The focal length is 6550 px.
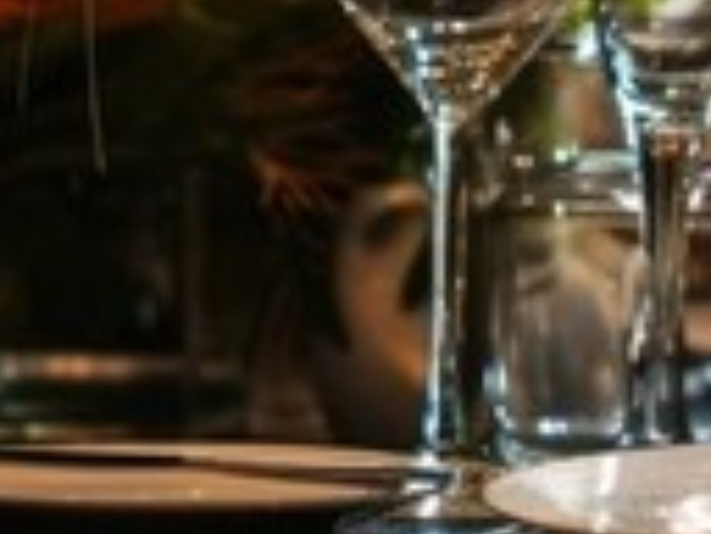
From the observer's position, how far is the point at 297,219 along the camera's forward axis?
2.57 m

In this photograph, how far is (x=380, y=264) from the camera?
2566 mm

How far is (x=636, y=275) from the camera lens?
8.02 ft

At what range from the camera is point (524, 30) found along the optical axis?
7.49 feet

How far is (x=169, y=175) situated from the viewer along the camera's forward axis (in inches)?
100

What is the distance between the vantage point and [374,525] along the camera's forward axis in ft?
7.28

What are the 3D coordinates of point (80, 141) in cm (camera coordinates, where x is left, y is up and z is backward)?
(10, 5, -252)

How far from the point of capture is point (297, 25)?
8.31ft

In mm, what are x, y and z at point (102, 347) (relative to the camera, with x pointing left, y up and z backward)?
(97, -31, -2557)

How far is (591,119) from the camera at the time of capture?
259 cm

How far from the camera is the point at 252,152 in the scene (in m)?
2.54

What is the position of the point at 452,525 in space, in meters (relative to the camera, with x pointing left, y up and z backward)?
(-0.03, -0.09, -2.26)
